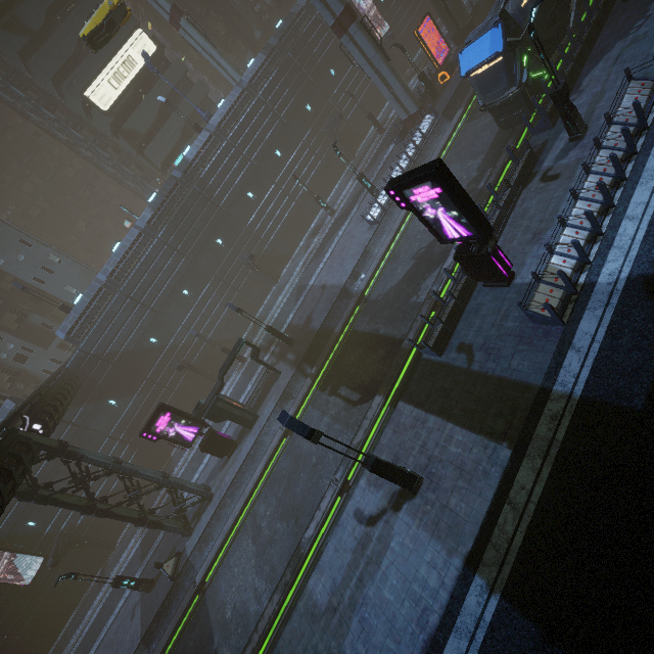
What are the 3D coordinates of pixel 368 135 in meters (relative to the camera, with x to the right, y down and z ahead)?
(5.03, -23.31, 39.78)

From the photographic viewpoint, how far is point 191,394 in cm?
3362

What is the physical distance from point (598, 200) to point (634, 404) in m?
7.36

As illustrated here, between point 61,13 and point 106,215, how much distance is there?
30.8 m

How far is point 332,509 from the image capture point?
14914 millimetres

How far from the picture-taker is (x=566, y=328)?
413 inches

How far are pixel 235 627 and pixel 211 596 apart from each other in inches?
135

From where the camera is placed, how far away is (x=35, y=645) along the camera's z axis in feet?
96.3

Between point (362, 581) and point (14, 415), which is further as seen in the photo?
point (14, 415)

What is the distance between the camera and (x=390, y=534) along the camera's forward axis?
37.1 feet

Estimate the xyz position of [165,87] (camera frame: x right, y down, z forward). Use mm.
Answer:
(-19503, -28854, 39375)

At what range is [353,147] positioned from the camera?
39.8 meters

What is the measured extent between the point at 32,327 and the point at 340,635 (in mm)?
46418

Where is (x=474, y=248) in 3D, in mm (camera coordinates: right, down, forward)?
(5465, -2893, 12102)

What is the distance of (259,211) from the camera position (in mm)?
34812

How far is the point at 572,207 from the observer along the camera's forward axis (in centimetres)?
1177

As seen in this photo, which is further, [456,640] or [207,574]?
[207,574]

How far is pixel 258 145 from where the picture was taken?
112 feet

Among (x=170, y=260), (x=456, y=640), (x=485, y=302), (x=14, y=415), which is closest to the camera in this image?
(x=456, y=640)

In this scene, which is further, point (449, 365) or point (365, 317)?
point (365, 317)

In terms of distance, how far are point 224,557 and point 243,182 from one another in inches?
1263

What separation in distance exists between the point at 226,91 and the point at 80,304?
48.6 m

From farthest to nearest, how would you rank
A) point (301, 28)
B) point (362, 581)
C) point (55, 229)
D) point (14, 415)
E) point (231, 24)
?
point (55, 229), point (231, 24), point (301, 28), point (14, 415), point (362, 581)
